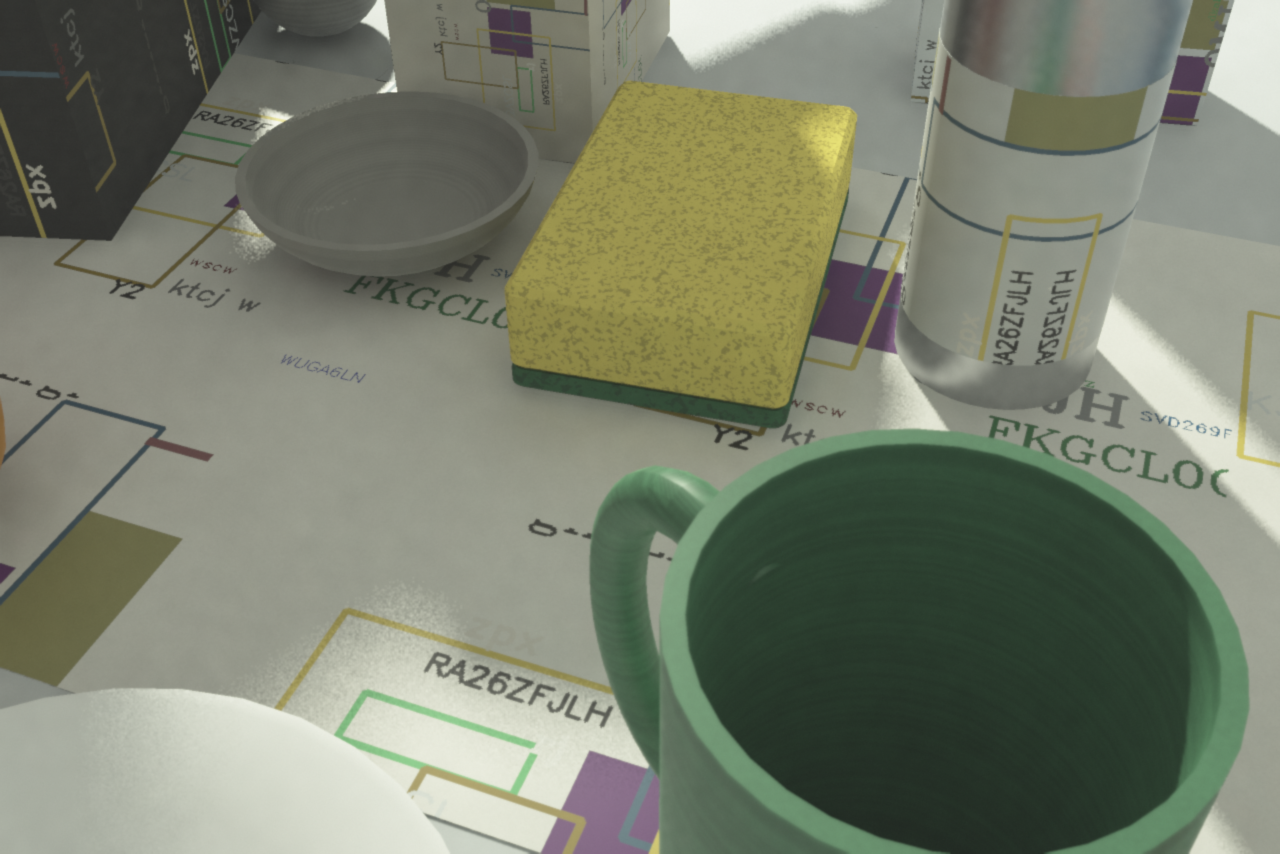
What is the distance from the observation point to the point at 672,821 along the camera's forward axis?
0.170 meters

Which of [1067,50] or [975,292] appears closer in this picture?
[1067,50]

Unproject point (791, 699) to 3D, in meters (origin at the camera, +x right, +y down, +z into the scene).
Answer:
(0.024, 0.043, 0.216)

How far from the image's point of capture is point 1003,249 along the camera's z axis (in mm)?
323

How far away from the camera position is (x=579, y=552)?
319 millimetres

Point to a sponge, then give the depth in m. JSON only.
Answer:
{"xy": [685, 254], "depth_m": 0.351}

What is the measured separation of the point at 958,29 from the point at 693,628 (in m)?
0.183

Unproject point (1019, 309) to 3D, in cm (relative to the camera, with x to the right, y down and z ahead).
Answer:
(9.3, -2.9, 33.3)

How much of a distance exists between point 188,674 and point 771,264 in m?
0.170

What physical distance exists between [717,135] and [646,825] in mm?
209

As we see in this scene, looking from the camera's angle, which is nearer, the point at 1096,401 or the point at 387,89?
the point at 1096,401

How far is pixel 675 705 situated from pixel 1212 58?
1.232ft

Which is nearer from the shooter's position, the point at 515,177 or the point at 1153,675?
the point at 1153,675

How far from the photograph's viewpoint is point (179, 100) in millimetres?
458

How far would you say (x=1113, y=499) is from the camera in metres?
0.175

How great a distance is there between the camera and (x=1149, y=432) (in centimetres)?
34.8

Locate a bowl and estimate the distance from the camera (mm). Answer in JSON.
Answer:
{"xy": [388, 181], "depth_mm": 432}

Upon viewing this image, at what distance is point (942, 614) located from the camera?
20.4cm

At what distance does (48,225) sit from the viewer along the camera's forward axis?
1.353 feet
